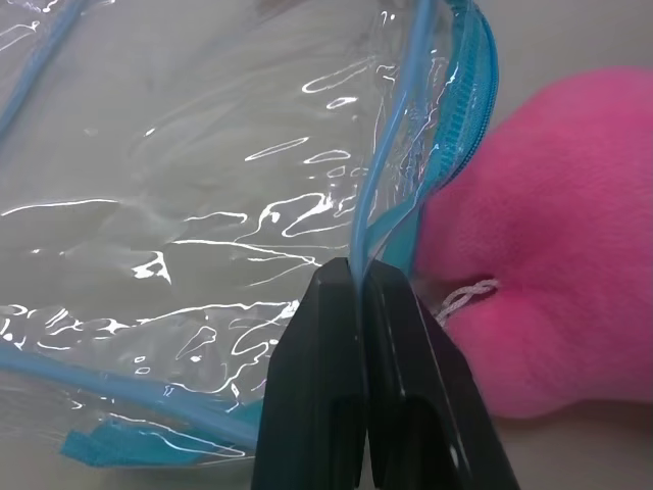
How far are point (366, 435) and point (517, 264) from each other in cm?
7.3

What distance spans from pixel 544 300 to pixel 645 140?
0.155 ft

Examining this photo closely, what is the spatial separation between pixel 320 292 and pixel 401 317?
1.6cm

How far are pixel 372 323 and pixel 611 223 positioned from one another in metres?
0.069

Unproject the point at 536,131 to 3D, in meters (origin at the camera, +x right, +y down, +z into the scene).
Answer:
(0.061, -0.033, 0.115)

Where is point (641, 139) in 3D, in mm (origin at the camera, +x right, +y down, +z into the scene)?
(80, -27, 100)

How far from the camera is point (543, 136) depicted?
113mm

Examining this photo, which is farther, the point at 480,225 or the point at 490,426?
the point at 480,225

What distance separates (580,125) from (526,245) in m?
0.036

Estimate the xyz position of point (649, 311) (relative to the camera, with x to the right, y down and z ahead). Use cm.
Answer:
(7.1, 1.4, 8.7)

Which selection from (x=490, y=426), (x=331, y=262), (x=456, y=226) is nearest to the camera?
(x=490, y=426)

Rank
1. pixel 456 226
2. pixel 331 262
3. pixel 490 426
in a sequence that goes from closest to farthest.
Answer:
pixel 490 426
pixel 331 262
pixel 456 226

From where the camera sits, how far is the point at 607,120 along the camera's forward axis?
0.105m

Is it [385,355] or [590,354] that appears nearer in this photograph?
[385,355]

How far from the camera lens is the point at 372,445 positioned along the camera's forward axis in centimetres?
6.5

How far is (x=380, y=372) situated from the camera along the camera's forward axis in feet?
0.208

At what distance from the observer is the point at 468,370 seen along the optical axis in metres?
0.062

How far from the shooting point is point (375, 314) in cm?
7.0

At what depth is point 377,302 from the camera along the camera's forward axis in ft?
0.236

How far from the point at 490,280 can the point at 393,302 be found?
0.062 metres

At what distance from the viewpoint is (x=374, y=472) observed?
6.5 centimetres

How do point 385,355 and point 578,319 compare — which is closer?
point 385,355

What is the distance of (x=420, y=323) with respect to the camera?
68 mm
